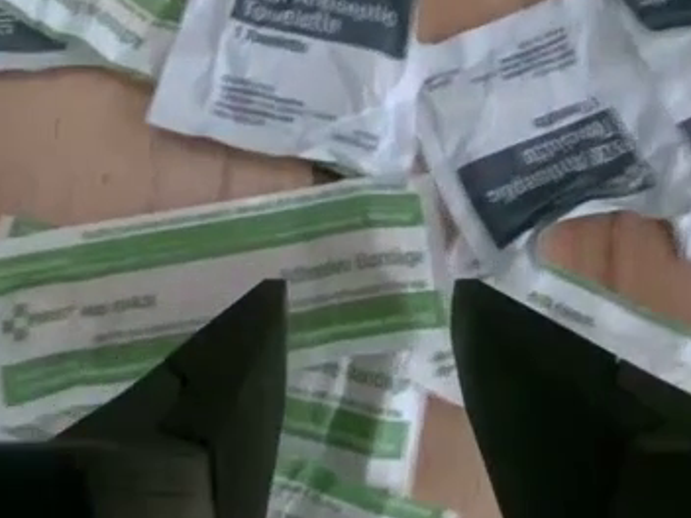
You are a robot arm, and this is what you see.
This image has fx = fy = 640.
For alignment with the long green-and-white strip at (203, 291), the direction of travel is left.
Along where the gripper points, the separation between its tips and the long green-and-white strip at (203, 291) is 0.8 centimetres.
